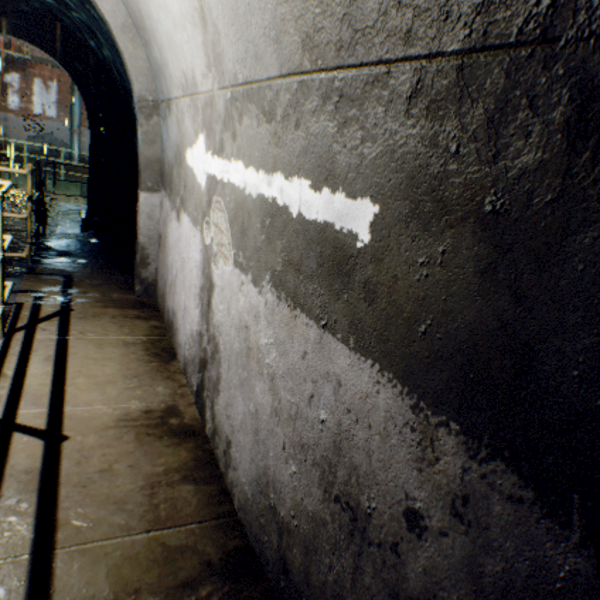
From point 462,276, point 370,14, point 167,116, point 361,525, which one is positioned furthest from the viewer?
point 167,116

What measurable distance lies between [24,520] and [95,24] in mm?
7363

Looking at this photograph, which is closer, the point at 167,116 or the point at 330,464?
the point at 330,464

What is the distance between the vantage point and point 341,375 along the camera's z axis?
165 centimetres

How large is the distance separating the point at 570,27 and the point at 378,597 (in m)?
1.64

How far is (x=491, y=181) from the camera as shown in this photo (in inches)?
40.7

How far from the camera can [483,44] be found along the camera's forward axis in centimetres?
100

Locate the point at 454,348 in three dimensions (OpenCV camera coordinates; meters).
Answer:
(0.41, 0.13, 1.17)

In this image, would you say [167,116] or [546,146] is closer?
[546,146]

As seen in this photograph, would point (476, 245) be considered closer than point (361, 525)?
Yes

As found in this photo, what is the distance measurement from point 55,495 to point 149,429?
76cm

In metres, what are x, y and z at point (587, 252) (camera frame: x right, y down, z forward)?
(0.57, -0.09, 0.87)

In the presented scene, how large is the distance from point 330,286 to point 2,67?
86.8 feet

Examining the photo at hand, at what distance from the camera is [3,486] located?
8.16 ft

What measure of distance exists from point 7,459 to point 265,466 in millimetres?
1572

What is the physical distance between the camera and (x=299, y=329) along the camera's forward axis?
1.94 m

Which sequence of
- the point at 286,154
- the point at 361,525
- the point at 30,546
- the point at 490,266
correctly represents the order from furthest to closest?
1. the point at 30,546
2. the point at 286,154
3. the point at 361,525
4. the point at 490,266

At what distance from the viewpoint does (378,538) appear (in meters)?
1.46

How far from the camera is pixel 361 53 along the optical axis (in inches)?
54.9

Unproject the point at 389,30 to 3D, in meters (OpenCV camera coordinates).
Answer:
(0.25, -0.75, 1.26)

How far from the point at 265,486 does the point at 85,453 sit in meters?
1.28

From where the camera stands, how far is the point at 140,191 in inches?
209

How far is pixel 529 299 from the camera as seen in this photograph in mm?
980
